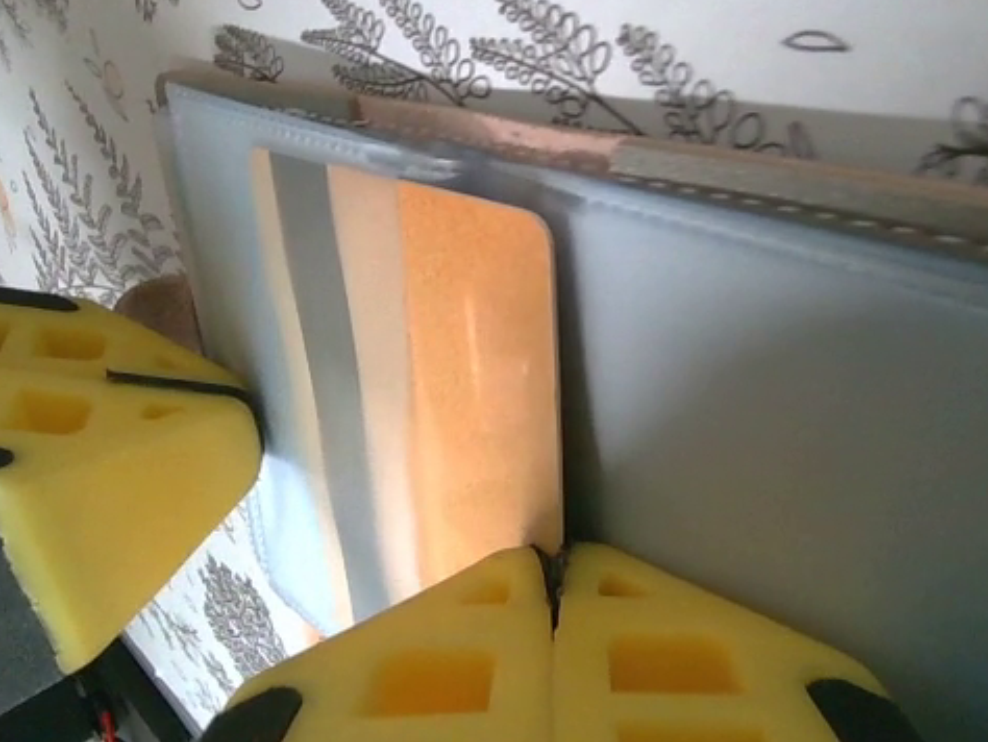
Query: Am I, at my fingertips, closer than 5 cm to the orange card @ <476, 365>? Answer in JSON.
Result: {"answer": true}
